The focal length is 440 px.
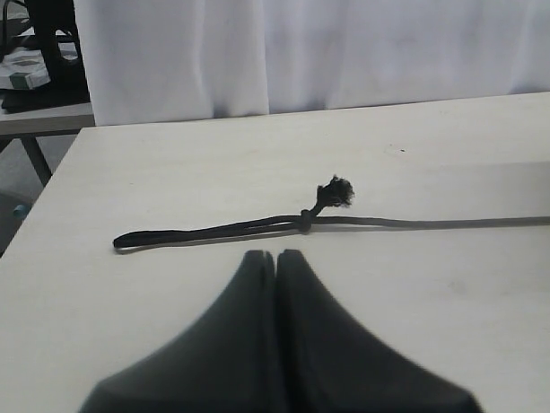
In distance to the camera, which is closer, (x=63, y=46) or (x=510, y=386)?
(x=510, y=386)

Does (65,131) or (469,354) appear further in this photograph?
(65,131)

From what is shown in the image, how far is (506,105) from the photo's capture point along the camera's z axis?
2.203 feet

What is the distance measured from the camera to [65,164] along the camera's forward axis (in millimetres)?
571

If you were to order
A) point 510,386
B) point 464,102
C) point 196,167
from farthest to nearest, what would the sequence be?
point 464,102 → point 196,167 → point 510,386

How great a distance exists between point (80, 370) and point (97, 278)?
0.09 meters

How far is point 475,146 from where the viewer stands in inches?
22.27

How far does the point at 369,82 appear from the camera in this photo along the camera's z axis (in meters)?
0.67

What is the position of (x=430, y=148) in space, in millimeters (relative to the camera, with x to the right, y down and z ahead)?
(201, -75, 569)

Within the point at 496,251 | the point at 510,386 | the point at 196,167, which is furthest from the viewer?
the point at 196,167

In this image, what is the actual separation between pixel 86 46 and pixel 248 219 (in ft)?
1.15

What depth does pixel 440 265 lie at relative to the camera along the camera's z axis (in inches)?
15.35

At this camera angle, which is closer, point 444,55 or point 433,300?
point 433,300

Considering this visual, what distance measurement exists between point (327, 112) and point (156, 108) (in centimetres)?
26.0

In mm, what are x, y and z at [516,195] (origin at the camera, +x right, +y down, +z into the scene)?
(257, -12, 472)

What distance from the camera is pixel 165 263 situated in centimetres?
40.8

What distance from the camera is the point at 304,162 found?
21.73 inches

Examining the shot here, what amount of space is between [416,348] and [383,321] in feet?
0.10

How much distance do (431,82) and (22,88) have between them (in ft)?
2.17

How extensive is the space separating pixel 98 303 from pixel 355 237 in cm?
23.5

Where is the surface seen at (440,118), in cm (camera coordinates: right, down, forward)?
(24.4, -13.0, 64.4)

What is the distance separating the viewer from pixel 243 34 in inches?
23.79

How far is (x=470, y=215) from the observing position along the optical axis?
1.469 ft
